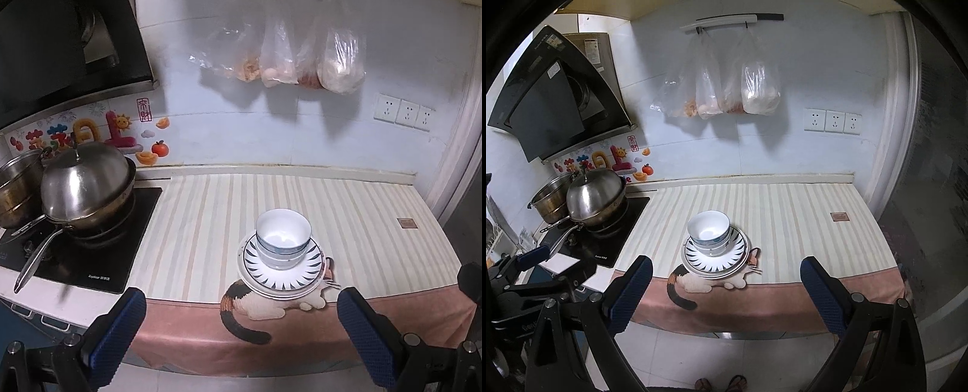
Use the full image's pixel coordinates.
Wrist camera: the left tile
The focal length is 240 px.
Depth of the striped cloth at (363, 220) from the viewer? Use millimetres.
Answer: 651
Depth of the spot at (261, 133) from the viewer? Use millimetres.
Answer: 727
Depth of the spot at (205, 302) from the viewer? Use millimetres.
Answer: 461
